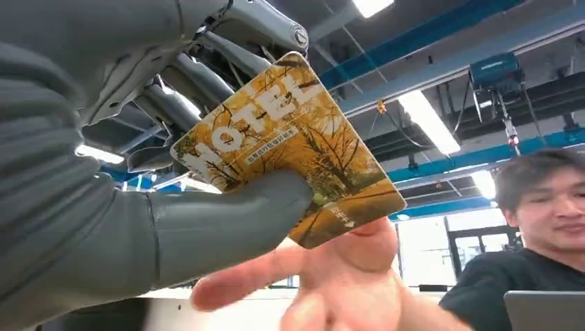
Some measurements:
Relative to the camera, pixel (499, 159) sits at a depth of 271.2 centimetres.
